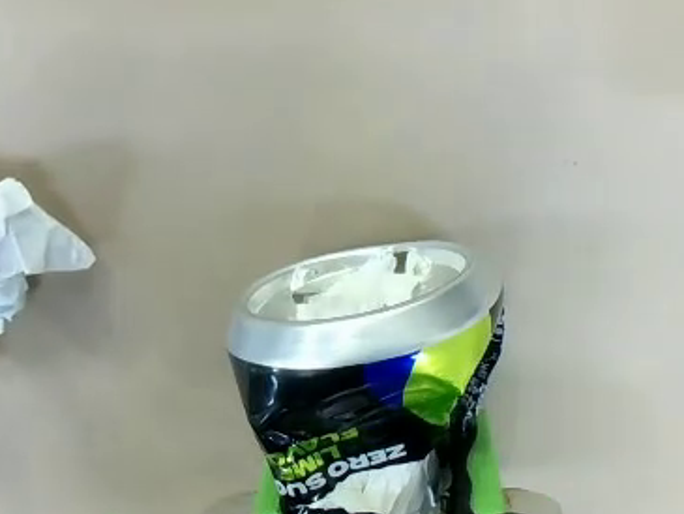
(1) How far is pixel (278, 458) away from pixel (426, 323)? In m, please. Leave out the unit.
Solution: 0.033
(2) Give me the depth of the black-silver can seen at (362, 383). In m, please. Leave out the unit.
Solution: 0.104
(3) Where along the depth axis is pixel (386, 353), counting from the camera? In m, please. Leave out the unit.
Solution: 0.103
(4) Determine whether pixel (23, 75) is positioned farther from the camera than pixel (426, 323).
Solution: yep
